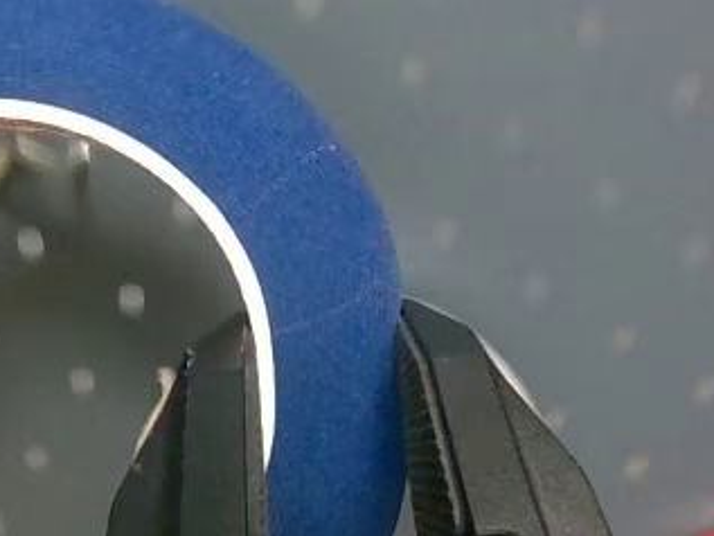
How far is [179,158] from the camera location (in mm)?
119

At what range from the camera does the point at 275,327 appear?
0.120m

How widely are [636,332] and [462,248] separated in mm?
46

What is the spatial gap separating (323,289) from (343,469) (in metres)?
0.025

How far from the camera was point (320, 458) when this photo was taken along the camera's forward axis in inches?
4.76

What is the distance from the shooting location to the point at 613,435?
217mm

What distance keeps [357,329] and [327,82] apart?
80 mm

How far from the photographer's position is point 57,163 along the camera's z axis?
0.585 ft

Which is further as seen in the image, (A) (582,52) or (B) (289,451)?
(A) (582,52)

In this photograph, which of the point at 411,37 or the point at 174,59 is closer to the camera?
the point at 174,59

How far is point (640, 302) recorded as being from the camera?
0.209 meters

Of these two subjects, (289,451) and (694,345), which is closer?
(289,451)

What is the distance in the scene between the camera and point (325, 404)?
122mm

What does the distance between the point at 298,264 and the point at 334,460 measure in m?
0.027

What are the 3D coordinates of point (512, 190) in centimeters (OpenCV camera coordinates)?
(3.4, -1.7, 19.9)

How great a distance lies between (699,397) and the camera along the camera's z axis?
0.216 m

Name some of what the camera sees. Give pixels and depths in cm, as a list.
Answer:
- blue tape roll [21,41]: 11.7 cm

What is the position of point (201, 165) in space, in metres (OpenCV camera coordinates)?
(-0.021, -0.014, 0.119)
